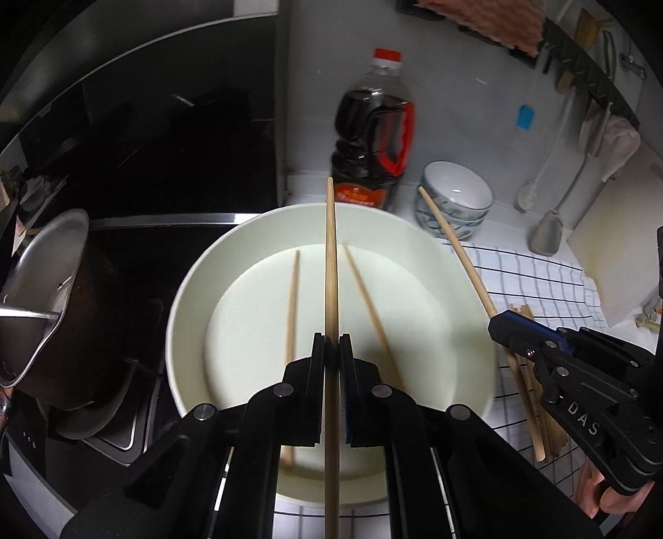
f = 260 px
Of pixel (357,381) and pixel (244,242), which is a longer way from the camera?
A: pixel (357,381)
B: pixel (244,242)
B: pixel (244,242)
Of pixel (140,221) and pixel (228,267), which is a longer way from the camera?
A: pixel (228,267)
B: pixel (140,221)
B: pixel (140,221)
Of pixel (420,145) and pixel (281,339), which is a longer way from the camera?
A: pixel (420,145)
B: pixel (281,339)
A: pixel (420,145)
Please tell me the depth of pixel (229,265) as seen from the camera.
A: 15 centimetres
B: 44 centimetres
C: 25 centimetres
C: 25 centimetres
